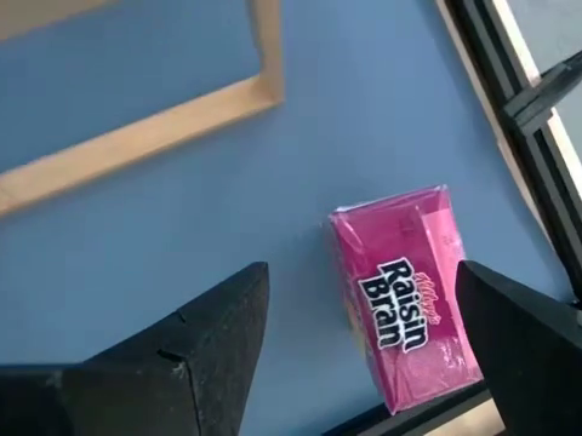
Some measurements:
Would a move to the left bring the gripper in line with the pink Raisin Bran box seen at (400, 247)? Answer: no
For this image, determine the depth of the pink Raisin Bran box seen at (400, 247). I need it in inches. Just the number. Answer: 5.1
